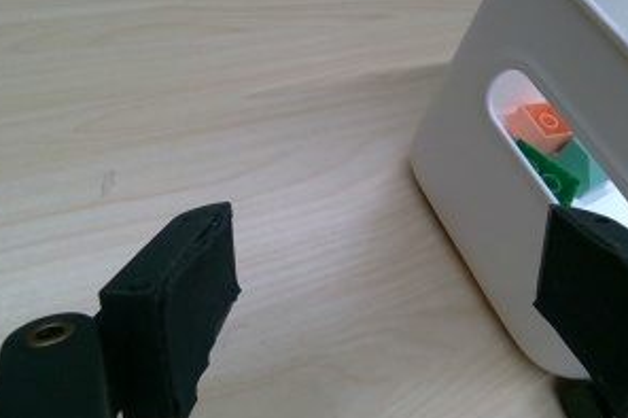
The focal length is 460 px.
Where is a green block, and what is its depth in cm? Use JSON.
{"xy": [573, 158], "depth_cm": 29.9}
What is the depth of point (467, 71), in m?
0.21
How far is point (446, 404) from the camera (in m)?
0.22
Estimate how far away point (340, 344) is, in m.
0.22
